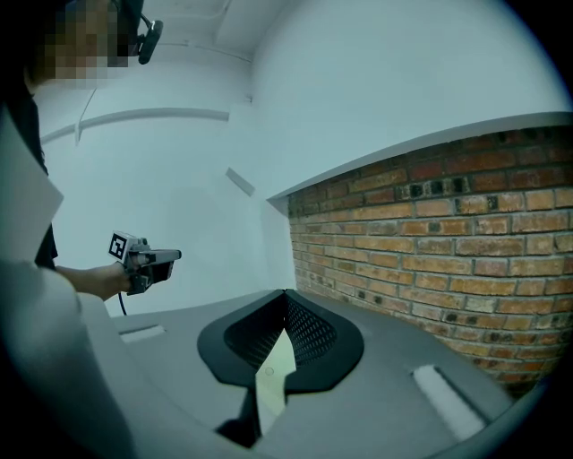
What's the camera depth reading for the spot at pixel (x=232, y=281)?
82 centimeters.
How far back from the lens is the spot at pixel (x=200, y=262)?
75 centimeters.
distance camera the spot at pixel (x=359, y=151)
32 centimeters.
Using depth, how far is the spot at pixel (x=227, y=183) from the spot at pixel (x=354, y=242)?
84 centimeters.
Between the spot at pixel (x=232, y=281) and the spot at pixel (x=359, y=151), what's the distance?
94 centimeters.
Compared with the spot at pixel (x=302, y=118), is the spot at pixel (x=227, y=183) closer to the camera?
No.
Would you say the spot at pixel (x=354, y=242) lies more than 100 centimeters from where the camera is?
No.
